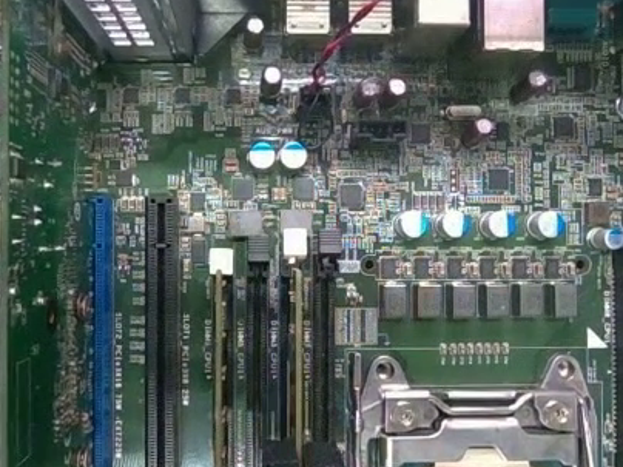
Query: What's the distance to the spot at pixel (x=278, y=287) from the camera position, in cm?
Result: Depth: 18.5 centimeters.
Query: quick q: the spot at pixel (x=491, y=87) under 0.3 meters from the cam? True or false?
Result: true
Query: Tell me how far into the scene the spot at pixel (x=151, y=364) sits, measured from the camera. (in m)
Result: The camera is 0.180 meters from the spot at pixel (x=151, y=364).
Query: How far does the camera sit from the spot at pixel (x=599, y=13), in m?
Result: 0.195 meters.
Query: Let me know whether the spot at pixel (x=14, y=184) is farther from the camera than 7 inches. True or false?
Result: false
